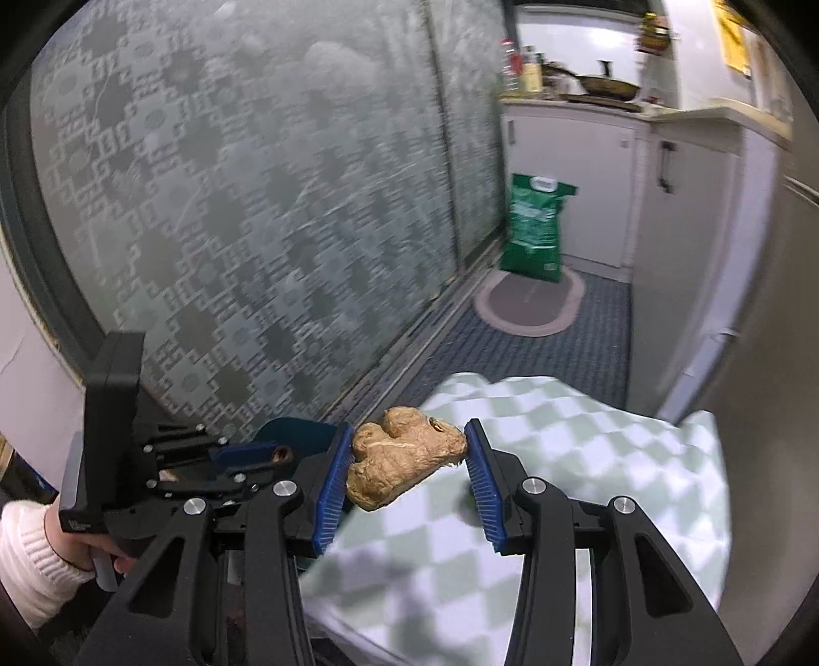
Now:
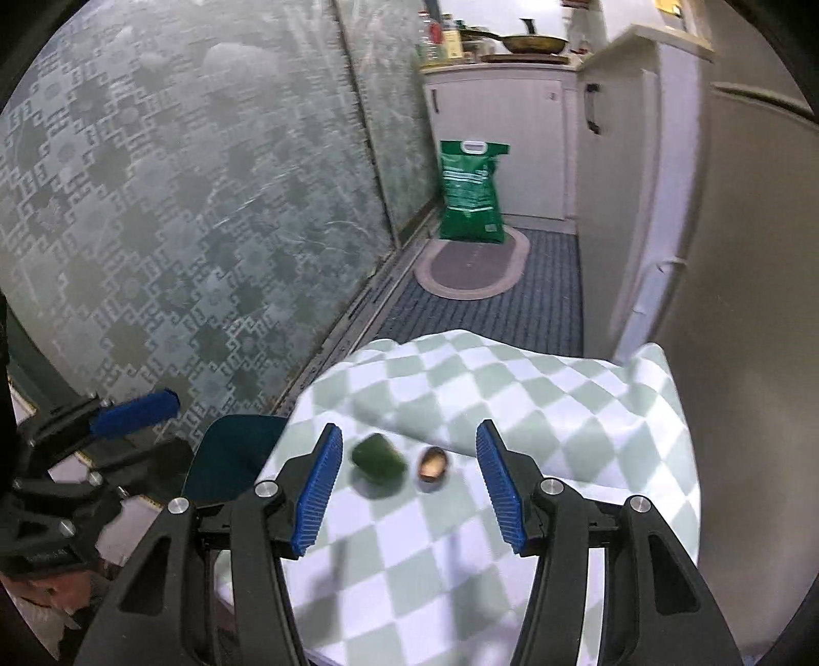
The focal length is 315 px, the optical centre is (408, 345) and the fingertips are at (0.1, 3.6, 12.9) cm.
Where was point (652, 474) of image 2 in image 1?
[696, 521]
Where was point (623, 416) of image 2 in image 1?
[680, 472]
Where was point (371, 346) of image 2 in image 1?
[461, 378]
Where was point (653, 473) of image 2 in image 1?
[697, 521]
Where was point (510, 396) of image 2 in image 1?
[598, 446]
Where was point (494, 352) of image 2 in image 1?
[579, 403]
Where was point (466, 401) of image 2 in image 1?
[563, 447]
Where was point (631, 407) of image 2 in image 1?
[687, 465]
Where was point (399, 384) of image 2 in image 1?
[506, 424]
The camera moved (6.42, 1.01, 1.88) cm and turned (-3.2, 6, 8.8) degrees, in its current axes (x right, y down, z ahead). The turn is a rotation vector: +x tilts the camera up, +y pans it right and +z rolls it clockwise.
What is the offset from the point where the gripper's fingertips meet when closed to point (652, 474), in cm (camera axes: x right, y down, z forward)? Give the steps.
Same point in image 1: (696, 521)
Lens distortion: too large to triangulate
Estimated depth ≈ 13.2 cm
Right of the camera ≈ 14.4 cm
Down from the camera ≈ 7.6 cm
Offset = (right, down, depth) - fingertips = (14.4, 7.6, 13.2) - (0.1, 3.6, 12.9) = (14.3, 4.0, 0.3) cm
Is that point where the fingertips would close? no
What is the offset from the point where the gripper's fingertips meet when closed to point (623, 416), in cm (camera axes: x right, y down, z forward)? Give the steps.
Same point in image 1: (680, 472)
Lens distortion: too large to triangulate
Estimated depth ≈ 15.9 cm
Right of the camera ≈ 13.4 cm
Down from the camera ≈ 4.4 cm
Offset = (right, down, depth) - fingertips = (13.4, 4.4, 15.9) - (0.1, 3.6, 12.9) = (13.3, 0.8, 3.0) cm
Is that point where the fingertips would close? no
